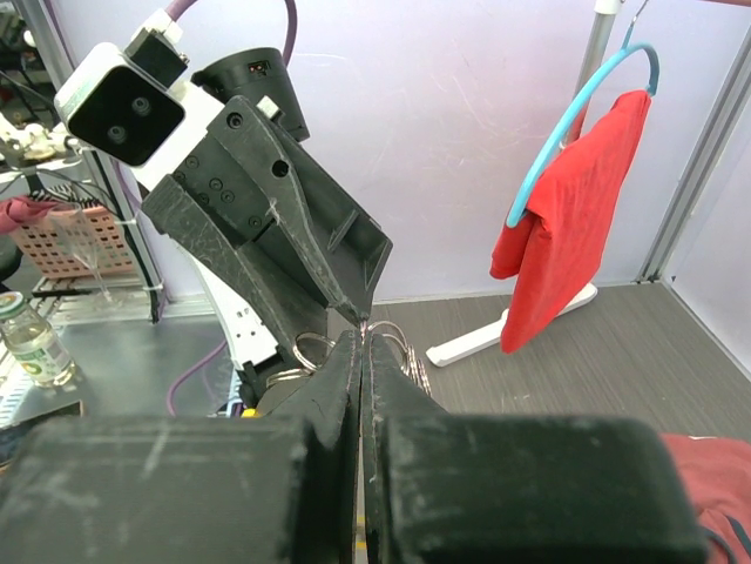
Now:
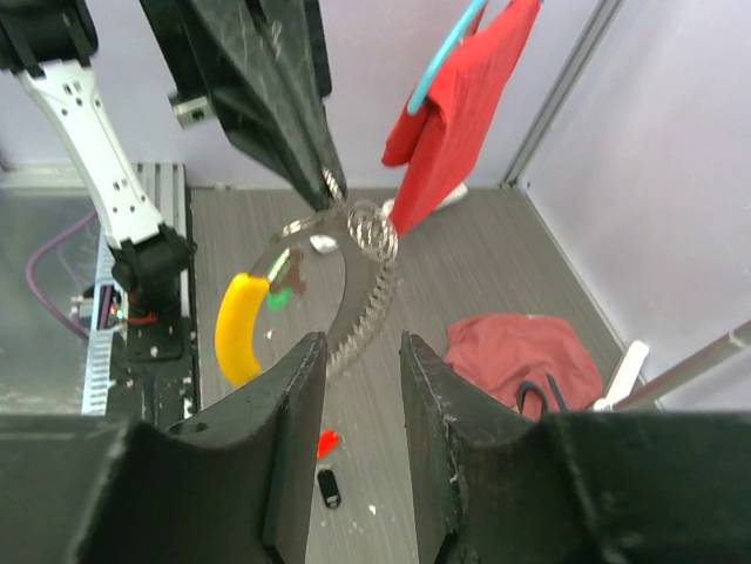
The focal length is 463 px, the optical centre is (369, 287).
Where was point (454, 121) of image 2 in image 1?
[563, 228]
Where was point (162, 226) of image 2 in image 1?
[279, 348]
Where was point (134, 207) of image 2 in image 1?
[254, 332]
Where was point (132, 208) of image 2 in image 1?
[252, 333]
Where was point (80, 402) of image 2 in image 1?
hidden
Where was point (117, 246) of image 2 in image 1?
[240, 367]
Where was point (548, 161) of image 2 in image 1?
[694, 251]
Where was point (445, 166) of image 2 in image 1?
[560, 272]
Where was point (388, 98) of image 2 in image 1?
[500, 207]
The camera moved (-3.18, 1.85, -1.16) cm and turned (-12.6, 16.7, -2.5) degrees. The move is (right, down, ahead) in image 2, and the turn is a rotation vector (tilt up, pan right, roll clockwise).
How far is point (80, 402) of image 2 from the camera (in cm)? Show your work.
Same point in image 1: hidden, so can't triangulate
Depth ≈ 56.4 cm
